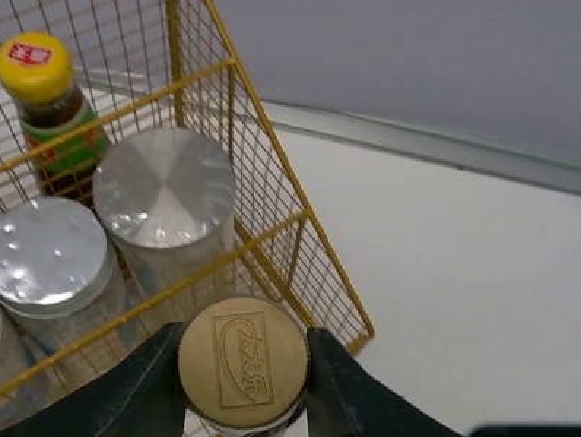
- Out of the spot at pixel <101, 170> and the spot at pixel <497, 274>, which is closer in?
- The spot at pixel <101, 170>.
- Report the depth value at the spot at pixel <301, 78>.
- 549 millimeters.
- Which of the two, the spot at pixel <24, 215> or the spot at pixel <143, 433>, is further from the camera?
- The spot at pixel <24, 215>.
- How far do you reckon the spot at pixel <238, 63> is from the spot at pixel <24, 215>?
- 132 millimeters.
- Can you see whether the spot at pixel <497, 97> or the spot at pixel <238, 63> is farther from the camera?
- The spot at pixel <497, 97>.
